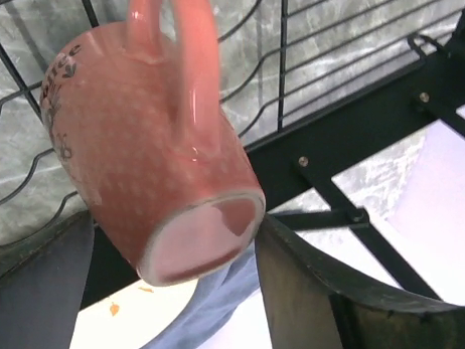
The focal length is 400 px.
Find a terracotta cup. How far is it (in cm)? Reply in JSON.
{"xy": [148, 143], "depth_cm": 11.9}
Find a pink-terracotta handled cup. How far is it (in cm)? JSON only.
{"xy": [159, 162], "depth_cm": 11.6}
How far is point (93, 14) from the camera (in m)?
0.168
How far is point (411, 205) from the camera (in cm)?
53.3
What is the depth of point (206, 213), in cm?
11.5
